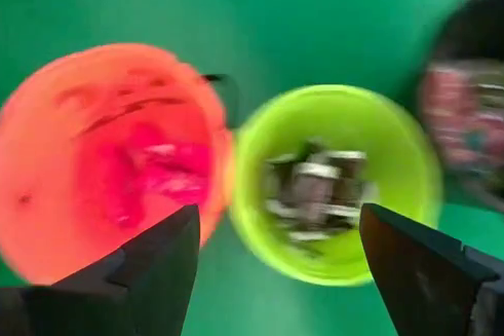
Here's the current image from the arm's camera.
For the fingertips to be even with the lime green bucket at 336,182, the arm must advance 197 millimetres.
Aligning the TCP with the lime green bucket at 336,182 requires a shift to the right.
